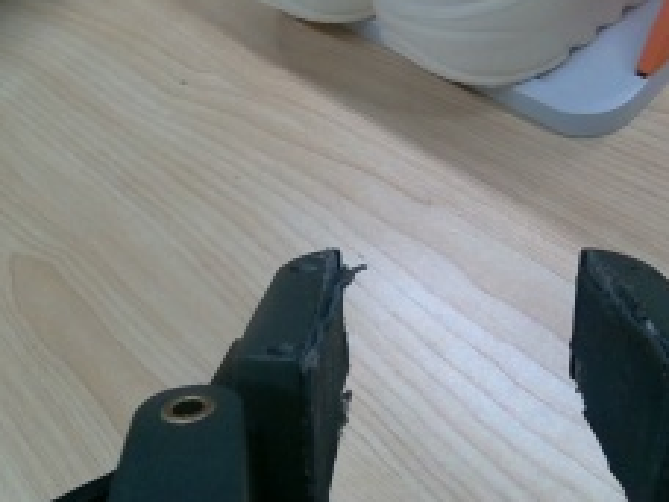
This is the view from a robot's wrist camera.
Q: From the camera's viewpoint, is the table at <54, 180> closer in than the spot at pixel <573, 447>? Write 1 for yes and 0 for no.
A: 0
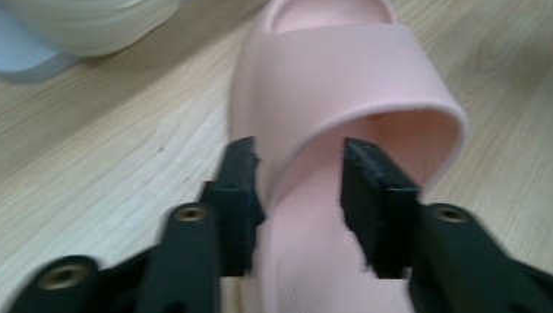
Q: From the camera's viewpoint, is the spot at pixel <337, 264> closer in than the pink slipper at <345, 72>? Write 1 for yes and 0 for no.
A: 0
